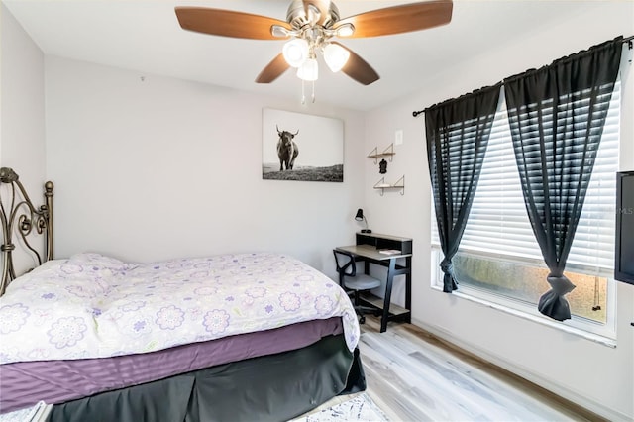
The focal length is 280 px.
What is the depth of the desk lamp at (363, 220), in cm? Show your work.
Edge pixels: (357, 208), (368, 233)
Real size ≈ 36.2 cm
Size in pixels = √((368 - 357)² + (233 - 208)²) = 27 px
Distance from the camera = focal length × real size / size in pixels = 280 × 36.2 / 27 = 375.4 cm
